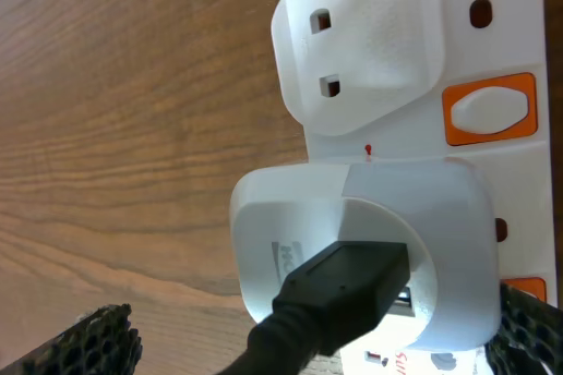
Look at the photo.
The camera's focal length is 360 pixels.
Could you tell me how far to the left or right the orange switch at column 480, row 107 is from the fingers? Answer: 47 millimeters to the right
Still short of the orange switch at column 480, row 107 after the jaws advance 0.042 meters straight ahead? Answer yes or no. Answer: No
